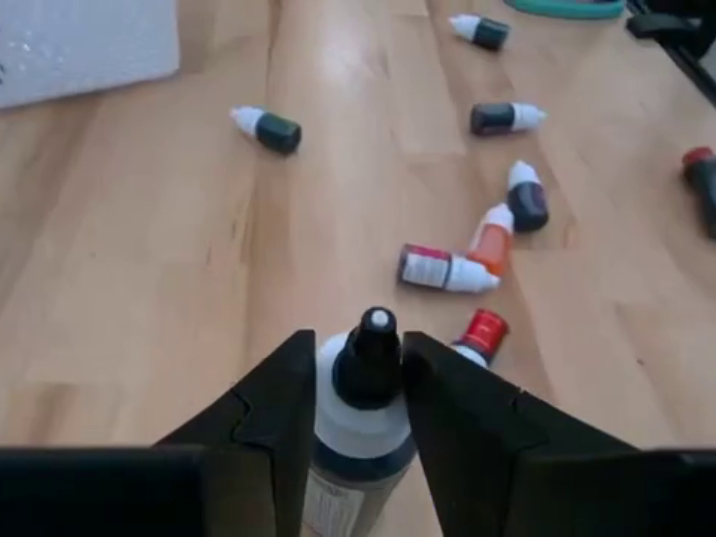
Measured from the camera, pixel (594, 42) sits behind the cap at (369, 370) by 29.9 cm.
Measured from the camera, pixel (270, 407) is 6.9 cm away.
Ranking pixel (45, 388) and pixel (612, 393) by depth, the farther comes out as pixel (612, 393).
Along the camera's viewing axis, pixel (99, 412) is 18.5 cm out.
